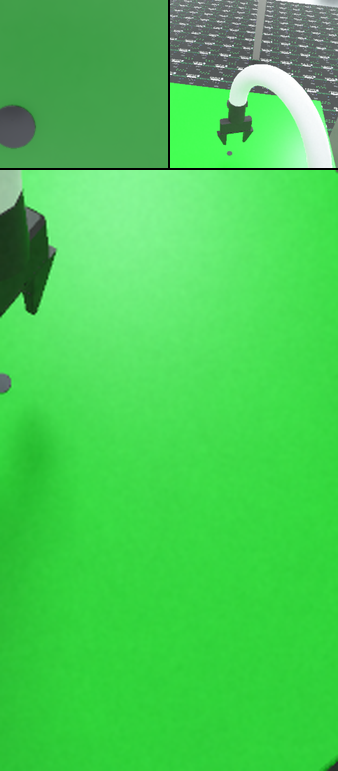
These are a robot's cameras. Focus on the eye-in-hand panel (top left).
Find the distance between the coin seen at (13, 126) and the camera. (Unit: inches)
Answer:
7.1 in.
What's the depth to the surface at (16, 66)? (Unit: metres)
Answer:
0.176 m.
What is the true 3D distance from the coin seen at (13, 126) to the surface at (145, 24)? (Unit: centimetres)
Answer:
7.3 cm.
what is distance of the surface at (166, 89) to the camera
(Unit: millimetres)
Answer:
178 mm.
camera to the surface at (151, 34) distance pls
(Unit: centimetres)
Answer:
17.3 cm.
